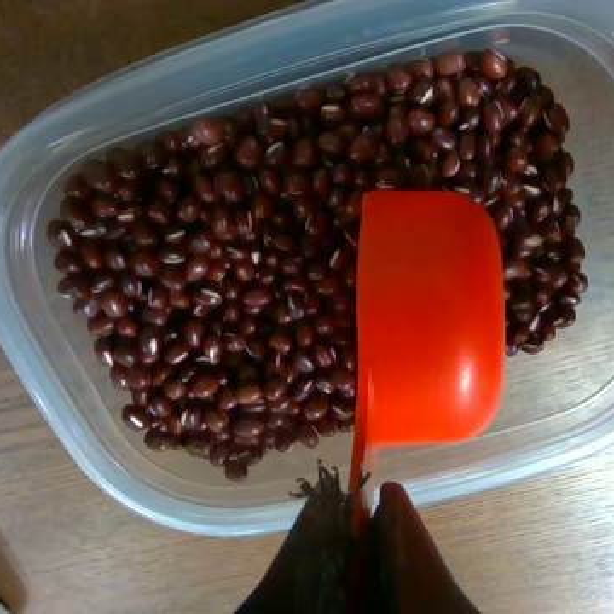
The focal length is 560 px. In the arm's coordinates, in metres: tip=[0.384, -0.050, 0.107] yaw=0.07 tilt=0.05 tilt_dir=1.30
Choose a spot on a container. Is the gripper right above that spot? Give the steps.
Container: pixel (587, 389)
Going straight down, the gripper lands at: (366, 445)
Offset right in the image ≈ 0.089 m
Offset up in the image ≈ -0.045 m (measured in the arm's xy plane; from this camera angle, the point appears above the landing spot)
Image right, in the arm's axes = (cos(yaw), sin(yaw)) = (cos(0.07), sin(0.07)) = (0.998, 0.070)
Image up, in the arm's axes = (-sin(yaw), cos(yaw)) = (-0.070, 0.998)
Move = offset right · image right + offset up · image up = 0.089 · (0.998, 0.070) + (-0.045) · (-0.070, 0.998) = (0.092, -0.039) m
New position = tip + move = (0.384, -0.050) + (0.092, -0.039) = (0.476, -0.089) m
Length of the move = √(0.092² + (-0.039)²) = 0.100 m
Lined up (within 0.02 m)? 0.100 ≥ 0.02, so no
